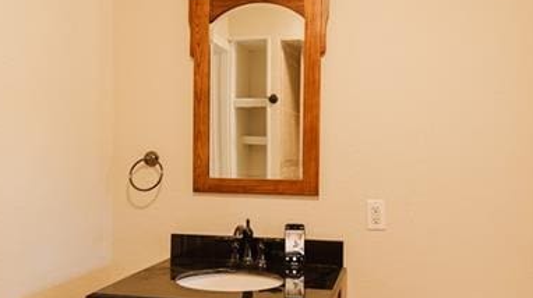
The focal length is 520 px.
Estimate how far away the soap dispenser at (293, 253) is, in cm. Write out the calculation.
Opposite edges: (294, 223), (294, 277)
Actual span ≈ 20.6 cm
Span in the image = 277 - 223 = 54 px
Distance from the camera = focal length · actual span / span in the image = 520 · 20.6 / 54 = 198.4 cm
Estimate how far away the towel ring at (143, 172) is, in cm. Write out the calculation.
Opposite edges: (146, 152), (146, 193)
Actual span ≈ 19.0 cm
Span in the image = 193 - 152 = 41 px
Distance from the camera = focal length · actual span / span in the image = 520 · 19.0 / 41 = 241.0 cm
